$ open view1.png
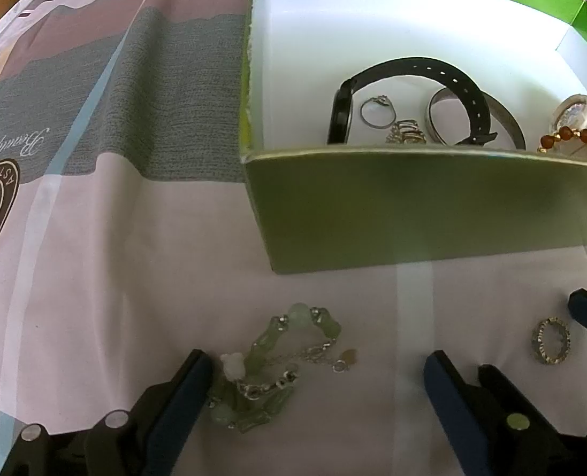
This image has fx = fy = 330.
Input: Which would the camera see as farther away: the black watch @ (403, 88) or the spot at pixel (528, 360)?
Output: The black watch @ (403, 88)
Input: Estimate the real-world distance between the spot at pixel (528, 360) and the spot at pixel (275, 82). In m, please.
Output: 0.182 m
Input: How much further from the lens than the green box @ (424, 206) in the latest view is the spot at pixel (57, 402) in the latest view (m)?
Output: 0.023 m
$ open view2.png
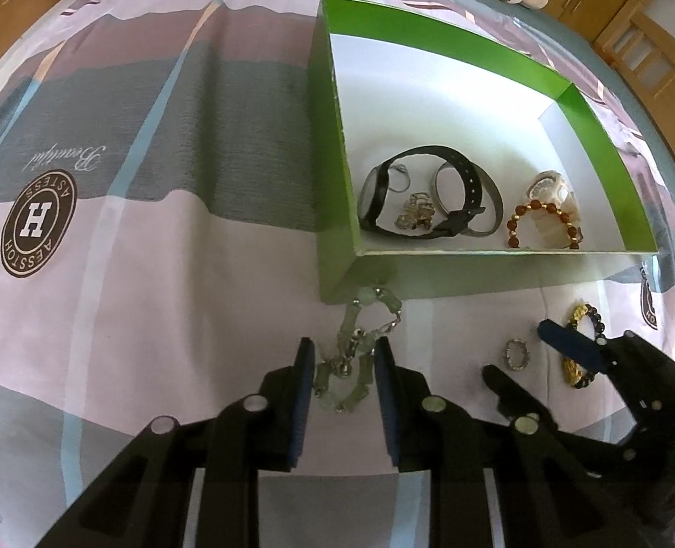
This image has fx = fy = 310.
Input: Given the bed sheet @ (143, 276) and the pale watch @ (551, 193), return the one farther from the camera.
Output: The pale watch
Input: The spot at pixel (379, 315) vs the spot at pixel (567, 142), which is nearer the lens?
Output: The spot at pixel (379, 315)
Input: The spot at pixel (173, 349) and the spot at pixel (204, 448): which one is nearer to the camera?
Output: The spot at pixel (204, 448)
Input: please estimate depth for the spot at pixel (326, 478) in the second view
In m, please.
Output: 0.128 m
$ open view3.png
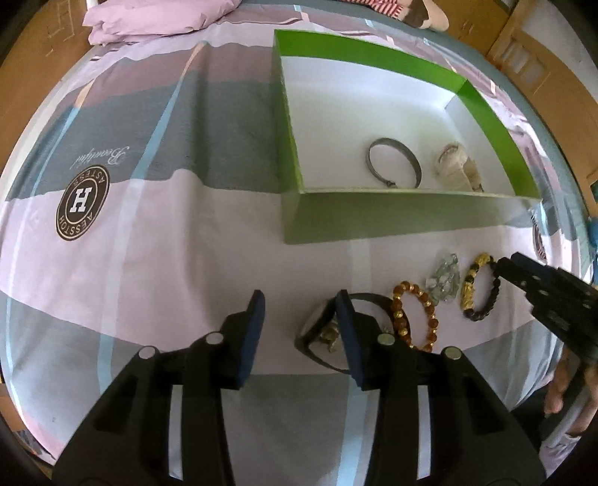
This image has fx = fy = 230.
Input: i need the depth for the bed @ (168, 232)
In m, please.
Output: 0.148 m
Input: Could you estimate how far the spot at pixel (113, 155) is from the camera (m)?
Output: 0.163 m
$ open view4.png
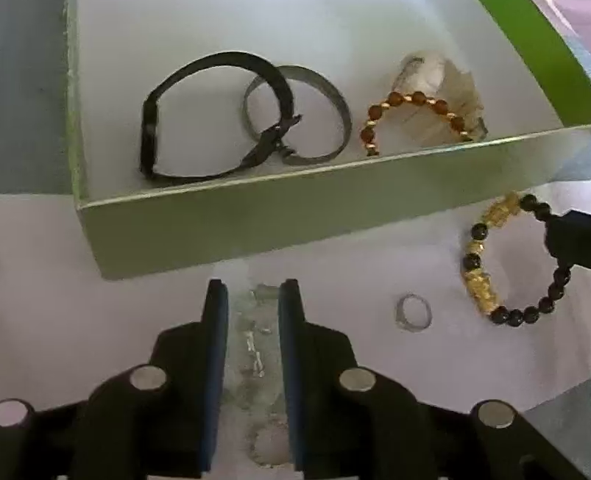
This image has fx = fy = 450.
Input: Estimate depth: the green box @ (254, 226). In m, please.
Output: 0.163 m
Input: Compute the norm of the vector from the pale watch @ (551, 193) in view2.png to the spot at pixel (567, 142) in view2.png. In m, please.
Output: 0.132 m
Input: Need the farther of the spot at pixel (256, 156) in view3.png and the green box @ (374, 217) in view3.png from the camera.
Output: The spot at pixel (256, 156) in view3.png
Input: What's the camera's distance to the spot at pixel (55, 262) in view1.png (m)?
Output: 0.128 m
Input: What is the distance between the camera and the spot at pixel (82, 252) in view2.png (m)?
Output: 0.134 m
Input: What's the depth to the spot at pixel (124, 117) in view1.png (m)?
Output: 0.142 m
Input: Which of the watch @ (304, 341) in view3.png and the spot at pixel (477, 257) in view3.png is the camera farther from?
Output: The spot at pixel (477, 257) in view3.png
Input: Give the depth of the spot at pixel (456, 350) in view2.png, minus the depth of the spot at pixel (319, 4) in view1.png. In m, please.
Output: -0.030 m
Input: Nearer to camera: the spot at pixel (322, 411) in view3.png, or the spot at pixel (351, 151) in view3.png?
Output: The spot at pixel (322, 411) in view3.png
